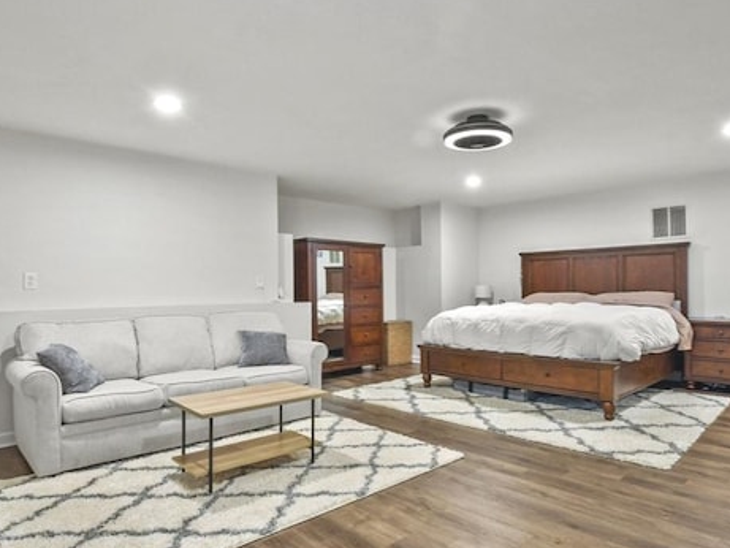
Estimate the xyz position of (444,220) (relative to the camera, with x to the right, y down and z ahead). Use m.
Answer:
(1.18, -0.78, 7.35)

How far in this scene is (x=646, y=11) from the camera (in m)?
2.26

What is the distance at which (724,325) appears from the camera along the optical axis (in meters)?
4.96

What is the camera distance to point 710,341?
16.6 feet

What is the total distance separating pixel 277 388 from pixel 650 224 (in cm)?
506

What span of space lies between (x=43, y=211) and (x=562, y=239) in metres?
5.94

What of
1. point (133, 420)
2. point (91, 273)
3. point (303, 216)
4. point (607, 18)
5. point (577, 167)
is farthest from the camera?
point (303, 216)

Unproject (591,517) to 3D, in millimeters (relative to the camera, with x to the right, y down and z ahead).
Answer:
(1117, 1198, 2364)

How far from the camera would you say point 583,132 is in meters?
4.05

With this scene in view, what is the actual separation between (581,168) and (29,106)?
4905mm

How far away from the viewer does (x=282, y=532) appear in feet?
7.61

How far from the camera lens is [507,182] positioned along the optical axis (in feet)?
19.7

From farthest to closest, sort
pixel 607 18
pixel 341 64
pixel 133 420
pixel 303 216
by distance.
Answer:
pixel 303 216
pixel 133 420
pixel 341 64
pixel 607 18

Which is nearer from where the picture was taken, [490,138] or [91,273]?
[490,138]

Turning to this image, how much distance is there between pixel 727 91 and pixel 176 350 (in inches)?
174

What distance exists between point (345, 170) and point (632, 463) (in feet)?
12.5

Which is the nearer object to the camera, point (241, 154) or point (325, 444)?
point (325, 444)

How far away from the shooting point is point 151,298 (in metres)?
4.69

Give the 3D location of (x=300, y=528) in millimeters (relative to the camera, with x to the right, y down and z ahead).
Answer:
(-305, 1210, 2364)

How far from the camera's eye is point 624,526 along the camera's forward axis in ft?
7.40

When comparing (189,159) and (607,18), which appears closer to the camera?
(607,18)

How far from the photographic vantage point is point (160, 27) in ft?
8.24

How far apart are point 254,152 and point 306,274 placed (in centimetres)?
196
